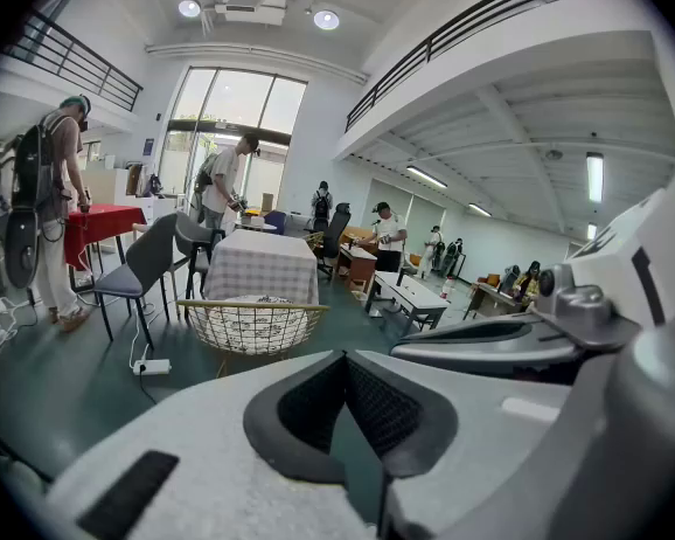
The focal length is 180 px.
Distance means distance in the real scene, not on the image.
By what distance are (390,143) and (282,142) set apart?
2983mm

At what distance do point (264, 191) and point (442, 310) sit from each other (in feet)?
16.250

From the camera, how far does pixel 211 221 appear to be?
170.5 centimetres

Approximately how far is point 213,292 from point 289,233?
383.1 centimetres

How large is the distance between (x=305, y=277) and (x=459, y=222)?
24.077ft

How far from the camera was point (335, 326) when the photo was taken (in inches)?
65.37

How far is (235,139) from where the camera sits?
12.489ft

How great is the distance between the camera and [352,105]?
12.661ft

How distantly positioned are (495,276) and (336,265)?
18.710 feet

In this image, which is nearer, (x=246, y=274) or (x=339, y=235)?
(x=246, y=274)

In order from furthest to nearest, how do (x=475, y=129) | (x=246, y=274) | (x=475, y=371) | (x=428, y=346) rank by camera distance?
(x=475, y=129)
(x=246, y=274)
(x=428, y=346)
(x=475, y=371)

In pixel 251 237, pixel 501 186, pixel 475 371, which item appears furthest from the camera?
pixel 501 186

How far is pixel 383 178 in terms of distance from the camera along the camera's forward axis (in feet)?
15.925

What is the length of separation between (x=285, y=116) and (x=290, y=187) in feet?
6.742

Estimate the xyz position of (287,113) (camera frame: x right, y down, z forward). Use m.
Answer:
(-1.386, -4.212, 3.741)

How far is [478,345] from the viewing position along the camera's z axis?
0.071 m

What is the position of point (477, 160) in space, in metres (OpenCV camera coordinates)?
(2.606, -2.051, 2.426)

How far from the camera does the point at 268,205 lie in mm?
4169

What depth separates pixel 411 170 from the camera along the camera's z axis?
329.7 centimetres

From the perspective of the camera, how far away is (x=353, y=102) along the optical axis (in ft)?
12.519

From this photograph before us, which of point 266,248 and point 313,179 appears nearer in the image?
point 266,248

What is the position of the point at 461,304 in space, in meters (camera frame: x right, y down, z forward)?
(3.015, 0.858, 3.700)

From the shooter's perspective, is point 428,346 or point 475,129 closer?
point 428,346
